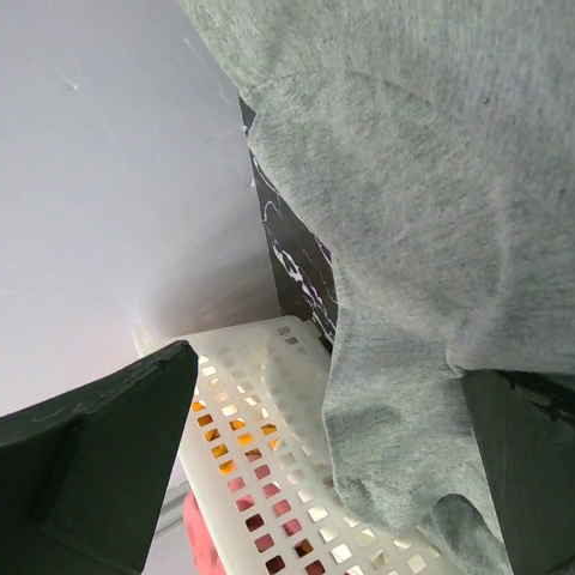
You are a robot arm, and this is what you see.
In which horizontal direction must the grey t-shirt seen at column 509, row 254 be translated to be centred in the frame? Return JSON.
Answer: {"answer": "left"}
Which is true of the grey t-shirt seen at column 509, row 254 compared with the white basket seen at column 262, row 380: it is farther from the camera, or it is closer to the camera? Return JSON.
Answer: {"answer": "closer"}
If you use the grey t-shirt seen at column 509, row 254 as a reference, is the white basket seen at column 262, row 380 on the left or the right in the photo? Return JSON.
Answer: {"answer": "left"}
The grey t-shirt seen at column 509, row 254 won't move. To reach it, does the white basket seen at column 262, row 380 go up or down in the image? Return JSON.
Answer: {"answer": "up"}
